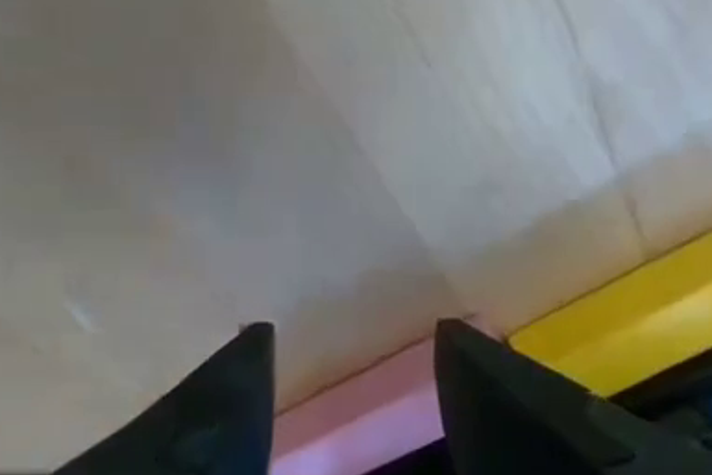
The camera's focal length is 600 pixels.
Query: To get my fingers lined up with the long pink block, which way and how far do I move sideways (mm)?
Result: 9 mm right.
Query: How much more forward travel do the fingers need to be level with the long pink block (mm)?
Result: 46 mm.
